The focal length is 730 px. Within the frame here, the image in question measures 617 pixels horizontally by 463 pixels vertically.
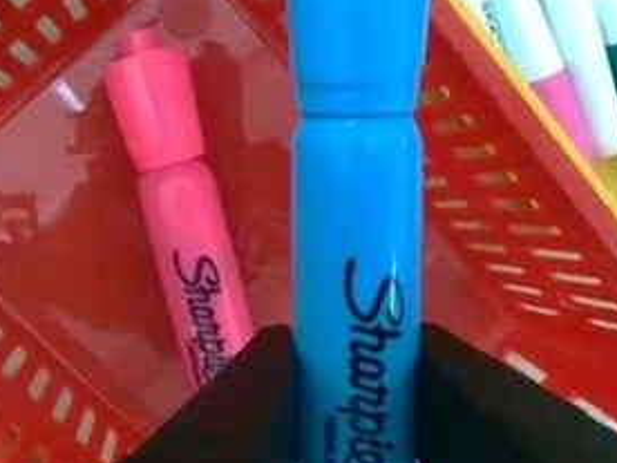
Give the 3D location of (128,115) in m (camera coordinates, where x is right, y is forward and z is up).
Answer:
(-0.039, 0.153, 0.025)

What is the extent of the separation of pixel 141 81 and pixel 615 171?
0.400 feet

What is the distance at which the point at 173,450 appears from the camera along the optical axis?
6.8 cm

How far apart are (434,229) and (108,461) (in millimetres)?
96

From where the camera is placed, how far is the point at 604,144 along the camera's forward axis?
0.18 m

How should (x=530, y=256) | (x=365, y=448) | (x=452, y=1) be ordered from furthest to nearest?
(x=530, y=256)
(x=452, y=1)
(x=365, y=448)

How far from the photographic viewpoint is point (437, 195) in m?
0.17

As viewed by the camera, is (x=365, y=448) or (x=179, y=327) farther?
(x=179, y=327)

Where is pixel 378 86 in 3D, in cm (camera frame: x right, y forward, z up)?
(0.8, 8.1, 1.6)

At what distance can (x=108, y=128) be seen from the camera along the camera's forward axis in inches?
6.52

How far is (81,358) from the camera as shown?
172 mm

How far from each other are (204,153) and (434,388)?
3.87 inches

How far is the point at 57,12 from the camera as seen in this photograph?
0.457ft

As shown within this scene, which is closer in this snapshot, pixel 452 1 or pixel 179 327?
pixel 452 1

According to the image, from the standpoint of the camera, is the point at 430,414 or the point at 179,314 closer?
the point at 430,414

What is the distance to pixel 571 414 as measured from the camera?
0.251ft

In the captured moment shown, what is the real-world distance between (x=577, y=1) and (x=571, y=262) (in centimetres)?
6.9

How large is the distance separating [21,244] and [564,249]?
4.62 inches

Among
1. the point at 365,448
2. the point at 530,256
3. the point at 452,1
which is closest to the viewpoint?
the point at 365,448

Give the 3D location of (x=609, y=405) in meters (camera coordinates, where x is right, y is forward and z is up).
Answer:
(0.064, 0.158, -0.037)

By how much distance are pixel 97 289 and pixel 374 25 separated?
113mm

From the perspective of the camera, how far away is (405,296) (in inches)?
3.36

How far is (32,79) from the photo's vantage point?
156 millimetres
